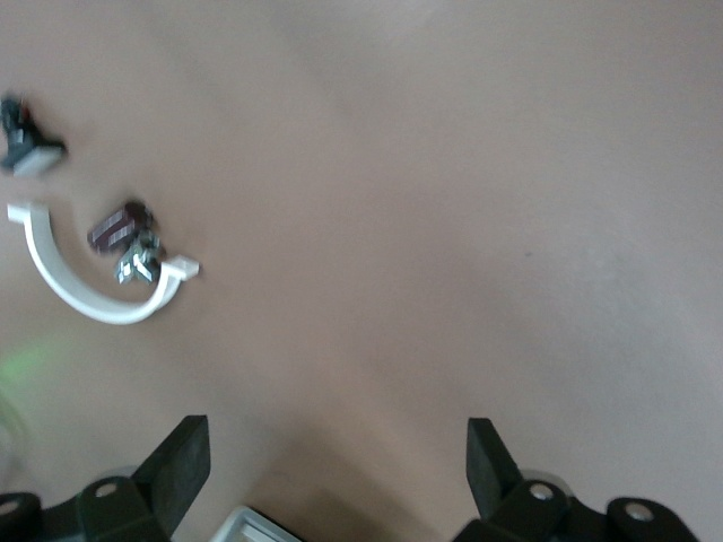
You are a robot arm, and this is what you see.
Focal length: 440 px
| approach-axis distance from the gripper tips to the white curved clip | 298 mm |
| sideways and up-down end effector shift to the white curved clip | Left: 280 mm; up: 6 mm |
